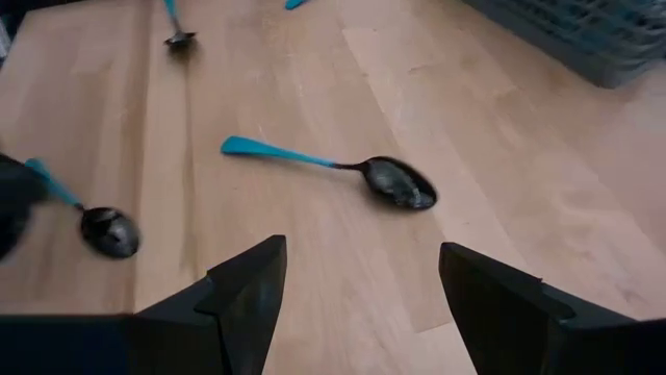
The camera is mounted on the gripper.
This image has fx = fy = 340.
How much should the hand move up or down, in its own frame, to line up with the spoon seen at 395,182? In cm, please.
3.4 cm down
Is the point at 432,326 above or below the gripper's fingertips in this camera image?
below
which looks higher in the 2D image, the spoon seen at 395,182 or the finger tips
the spoon seen at 395,182
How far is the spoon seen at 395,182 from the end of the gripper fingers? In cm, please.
16.4 cm
